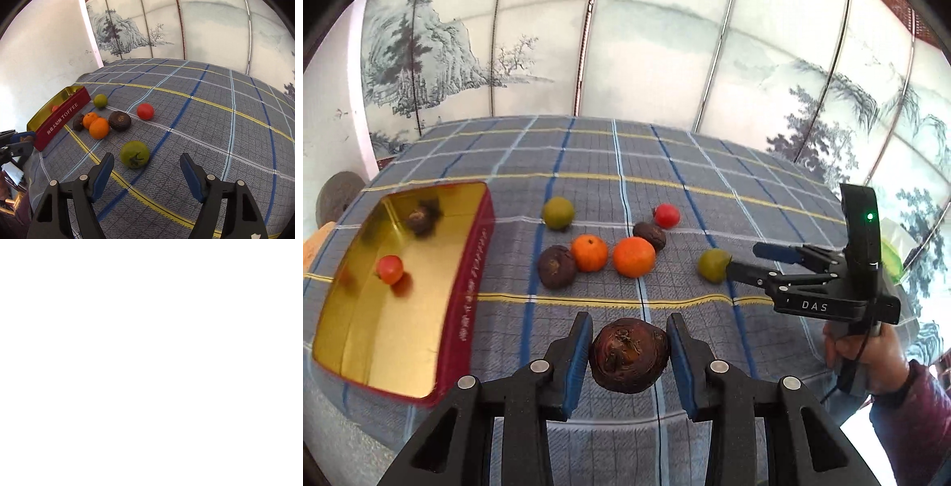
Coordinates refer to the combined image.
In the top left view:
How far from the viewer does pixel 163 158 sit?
0.147 metres

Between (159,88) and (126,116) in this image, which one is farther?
(159,88)

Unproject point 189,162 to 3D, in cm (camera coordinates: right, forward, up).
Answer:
(3.8, 9.3, -3.4)

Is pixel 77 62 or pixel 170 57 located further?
pixel 77 62

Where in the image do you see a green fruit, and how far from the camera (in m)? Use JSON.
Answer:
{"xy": [134, 154], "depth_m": 0.128}

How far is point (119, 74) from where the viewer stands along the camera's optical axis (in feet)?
1.426

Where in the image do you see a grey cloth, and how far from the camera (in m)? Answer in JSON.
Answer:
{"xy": [203, 119], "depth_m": 0.184}

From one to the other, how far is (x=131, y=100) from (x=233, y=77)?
37.3cm

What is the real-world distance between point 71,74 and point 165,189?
1880mm

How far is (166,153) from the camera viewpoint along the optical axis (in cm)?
15.2

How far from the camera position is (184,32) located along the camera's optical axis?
22.63 inches

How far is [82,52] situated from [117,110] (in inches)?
70.60

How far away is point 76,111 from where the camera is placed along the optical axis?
0.919ft

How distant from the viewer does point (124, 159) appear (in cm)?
13.0

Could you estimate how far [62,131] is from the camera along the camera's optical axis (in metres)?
0.233

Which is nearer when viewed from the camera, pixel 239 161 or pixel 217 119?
pixel 239 161

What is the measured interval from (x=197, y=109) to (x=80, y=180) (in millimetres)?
215

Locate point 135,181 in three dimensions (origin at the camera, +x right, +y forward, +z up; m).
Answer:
(-0.015, 0.130, -0.071)

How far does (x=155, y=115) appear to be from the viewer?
212 millimetres
